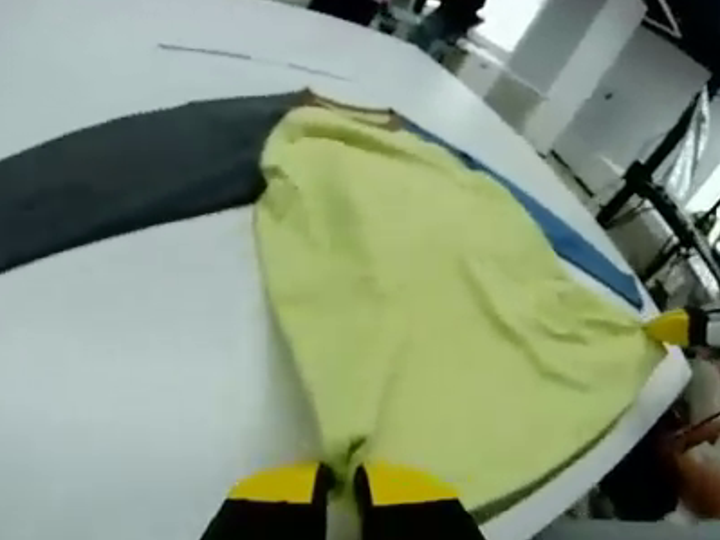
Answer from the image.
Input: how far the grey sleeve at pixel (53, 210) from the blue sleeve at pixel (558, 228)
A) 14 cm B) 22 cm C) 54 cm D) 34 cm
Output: C) 54 cm
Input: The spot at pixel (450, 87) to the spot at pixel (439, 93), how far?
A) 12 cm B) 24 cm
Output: A) 12 cm
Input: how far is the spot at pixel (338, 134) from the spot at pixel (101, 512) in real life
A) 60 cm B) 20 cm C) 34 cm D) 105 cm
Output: C) 34 cm
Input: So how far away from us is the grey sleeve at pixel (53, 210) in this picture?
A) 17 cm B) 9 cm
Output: A) 17 cm
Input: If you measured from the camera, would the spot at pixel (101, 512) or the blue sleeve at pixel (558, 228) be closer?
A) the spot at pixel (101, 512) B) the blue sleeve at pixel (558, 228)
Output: A) the spot at pixel (101, 512)
